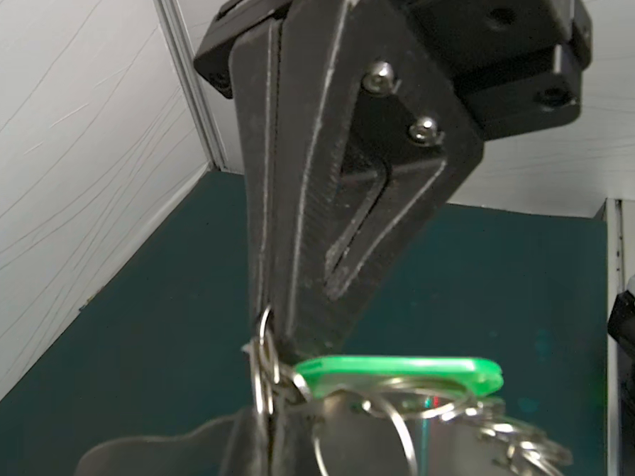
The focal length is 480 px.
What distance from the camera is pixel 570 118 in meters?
0.119

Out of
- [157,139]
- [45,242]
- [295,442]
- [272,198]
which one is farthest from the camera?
[157,139]

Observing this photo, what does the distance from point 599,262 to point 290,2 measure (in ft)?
2.260

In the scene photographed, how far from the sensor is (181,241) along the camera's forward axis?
864 millimetres

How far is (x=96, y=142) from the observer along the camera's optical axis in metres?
0.769

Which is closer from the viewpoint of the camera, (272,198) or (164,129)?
(272,198)

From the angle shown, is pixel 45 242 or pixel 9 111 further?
pixel 45 242

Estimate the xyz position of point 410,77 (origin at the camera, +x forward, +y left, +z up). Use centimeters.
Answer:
(11.2, -2.2, 3.6)

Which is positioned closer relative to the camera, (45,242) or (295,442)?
(295,442)

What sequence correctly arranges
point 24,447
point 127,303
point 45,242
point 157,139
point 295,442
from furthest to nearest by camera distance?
point 157,139
point 127,303
point 45,242
point 24,447
point 295,442

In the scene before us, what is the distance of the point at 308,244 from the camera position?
103 mm

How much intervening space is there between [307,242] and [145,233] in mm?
859

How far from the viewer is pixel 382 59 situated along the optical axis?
106mm

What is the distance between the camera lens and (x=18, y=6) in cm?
60.5

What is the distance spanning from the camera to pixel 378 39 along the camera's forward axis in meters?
0.104

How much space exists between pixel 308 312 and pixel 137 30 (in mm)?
860

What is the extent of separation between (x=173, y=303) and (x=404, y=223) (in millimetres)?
694

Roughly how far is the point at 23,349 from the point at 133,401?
0.223 m

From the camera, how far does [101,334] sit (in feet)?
2.420

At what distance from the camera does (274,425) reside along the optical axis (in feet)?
0.293

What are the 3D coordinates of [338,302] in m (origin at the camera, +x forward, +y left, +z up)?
(0.110, -0.004, -0.013)

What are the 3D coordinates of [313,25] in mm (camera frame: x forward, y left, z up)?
(103, 1, 45)

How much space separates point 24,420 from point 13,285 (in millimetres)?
176
